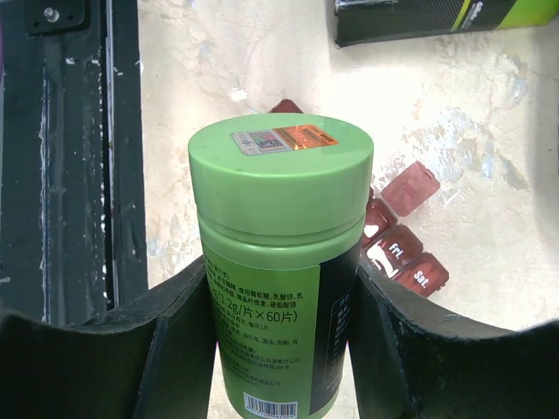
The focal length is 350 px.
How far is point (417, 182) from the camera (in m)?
0.265
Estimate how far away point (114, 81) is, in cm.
34.9
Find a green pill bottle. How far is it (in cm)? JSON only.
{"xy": [282, 179], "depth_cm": 7.3}
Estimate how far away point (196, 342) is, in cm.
9.9
